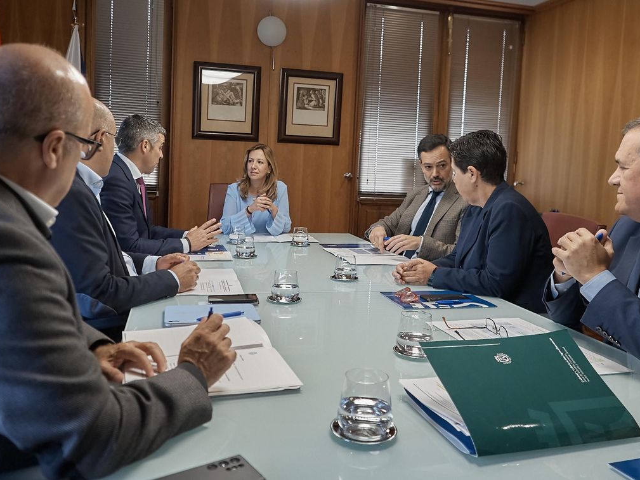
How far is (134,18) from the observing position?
16.0 ft

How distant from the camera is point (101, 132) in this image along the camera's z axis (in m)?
2.11

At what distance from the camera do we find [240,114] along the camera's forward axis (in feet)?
16.6

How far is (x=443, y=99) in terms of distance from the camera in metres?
5.63

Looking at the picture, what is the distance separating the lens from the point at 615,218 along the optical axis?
4.69m

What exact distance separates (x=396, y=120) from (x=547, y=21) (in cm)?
168

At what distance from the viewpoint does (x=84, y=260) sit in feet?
5.83

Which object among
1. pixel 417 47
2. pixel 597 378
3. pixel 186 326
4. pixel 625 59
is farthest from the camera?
pixel 417 47

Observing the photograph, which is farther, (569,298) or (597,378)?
(569,298)

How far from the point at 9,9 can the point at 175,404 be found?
15.4 feet

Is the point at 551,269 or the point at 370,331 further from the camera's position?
the point at 551,269

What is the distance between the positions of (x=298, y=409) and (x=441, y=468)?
0.98 ft

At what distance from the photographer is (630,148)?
1644 mm

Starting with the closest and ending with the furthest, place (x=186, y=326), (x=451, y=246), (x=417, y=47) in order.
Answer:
(x=186, y=326), (x=451, y=246), (x=417, y=47)

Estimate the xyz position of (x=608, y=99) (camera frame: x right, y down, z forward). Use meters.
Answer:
(2.37, -1.16, 4.79)

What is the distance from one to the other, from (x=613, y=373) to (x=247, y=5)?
4.48 m

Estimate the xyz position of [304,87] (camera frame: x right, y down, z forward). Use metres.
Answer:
(-0.13, -1.33, 5.18)

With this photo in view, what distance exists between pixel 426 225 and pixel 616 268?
6.91ft

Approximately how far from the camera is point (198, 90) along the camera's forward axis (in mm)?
4948

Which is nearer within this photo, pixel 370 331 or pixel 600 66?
pixel 370 331

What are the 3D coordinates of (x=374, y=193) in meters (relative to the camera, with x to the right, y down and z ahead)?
(0.52, -0.44, 5.61)

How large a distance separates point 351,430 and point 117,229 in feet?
7.33

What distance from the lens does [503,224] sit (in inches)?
87.7
